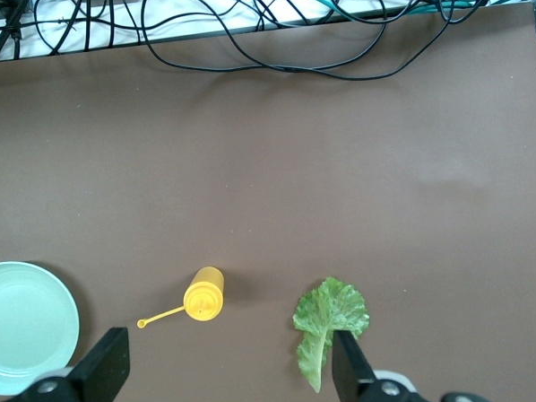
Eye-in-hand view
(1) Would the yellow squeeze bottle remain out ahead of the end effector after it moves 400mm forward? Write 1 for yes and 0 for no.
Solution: 0
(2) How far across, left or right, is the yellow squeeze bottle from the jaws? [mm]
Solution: left 50
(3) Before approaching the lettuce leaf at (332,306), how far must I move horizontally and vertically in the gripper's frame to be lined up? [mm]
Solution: right 136, down 138
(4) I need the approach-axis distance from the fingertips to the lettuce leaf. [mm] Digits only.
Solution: 379
